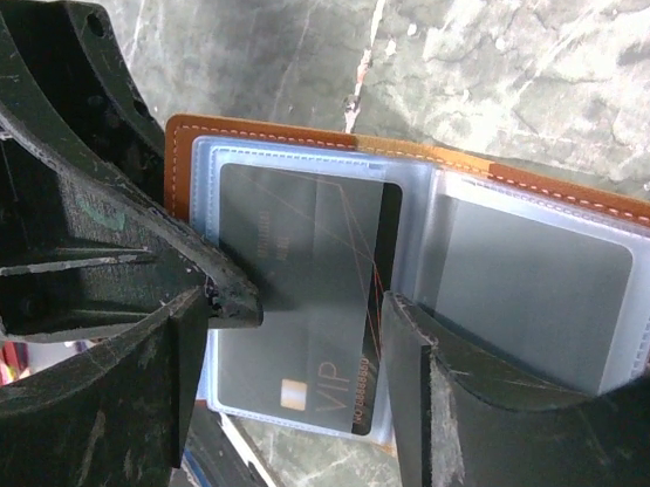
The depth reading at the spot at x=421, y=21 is 14.2 centimeters.
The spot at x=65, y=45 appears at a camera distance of 16.8 centimeters.
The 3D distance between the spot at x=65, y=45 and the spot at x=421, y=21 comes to 11.8 centimeters.
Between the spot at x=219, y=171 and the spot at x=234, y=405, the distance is 7.7 centimeters.
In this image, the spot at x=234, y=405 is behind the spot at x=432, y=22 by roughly 2.6 centimeters.
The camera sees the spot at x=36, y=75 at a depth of 16.6 centimeters.
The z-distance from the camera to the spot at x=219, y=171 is 14.1 centimeters.
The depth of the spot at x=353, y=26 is 16.2 centimeters.
